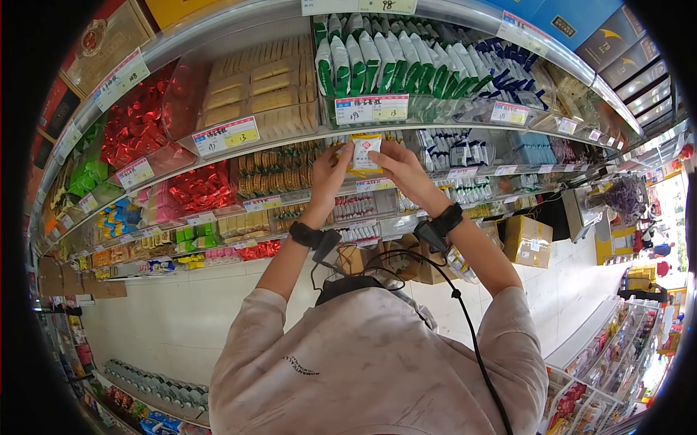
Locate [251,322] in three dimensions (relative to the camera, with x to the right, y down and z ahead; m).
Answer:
(-0.182, 0.161, 0.302)

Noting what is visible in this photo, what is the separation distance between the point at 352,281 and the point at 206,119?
0.53 m

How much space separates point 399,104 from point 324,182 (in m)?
0.20

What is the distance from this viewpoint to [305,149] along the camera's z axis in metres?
0.61

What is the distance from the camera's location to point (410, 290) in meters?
1.51

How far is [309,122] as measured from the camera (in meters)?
0.34

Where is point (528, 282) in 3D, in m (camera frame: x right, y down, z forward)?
(1.572, 0.571, 1.649)

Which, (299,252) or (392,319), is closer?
(299,252)

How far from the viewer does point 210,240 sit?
0.75 meters

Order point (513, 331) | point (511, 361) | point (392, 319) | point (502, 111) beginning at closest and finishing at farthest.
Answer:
point (511, 361) → point (513, 331) → point (502, 111) → point (392, 319)

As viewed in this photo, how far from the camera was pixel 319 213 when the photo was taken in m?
0.40

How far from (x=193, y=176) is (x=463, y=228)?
695 mm

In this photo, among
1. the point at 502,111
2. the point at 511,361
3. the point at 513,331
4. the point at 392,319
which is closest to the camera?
the point at 511,361

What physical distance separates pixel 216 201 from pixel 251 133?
38.7cm

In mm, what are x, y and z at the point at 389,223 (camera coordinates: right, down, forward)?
(131, 4, 1153)

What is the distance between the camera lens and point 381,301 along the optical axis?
0.52 meters

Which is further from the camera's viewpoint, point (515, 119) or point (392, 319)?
point (392, 319)

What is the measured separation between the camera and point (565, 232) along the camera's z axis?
1.14 metres

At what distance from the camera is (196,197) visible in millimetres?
536

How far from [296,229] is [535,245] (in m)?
1.45

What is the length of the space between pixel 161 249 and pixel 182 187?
52.8 cm

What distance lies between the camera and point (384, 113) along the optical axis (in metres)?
0.29

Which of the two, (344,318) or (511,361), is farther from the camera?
(344,318)
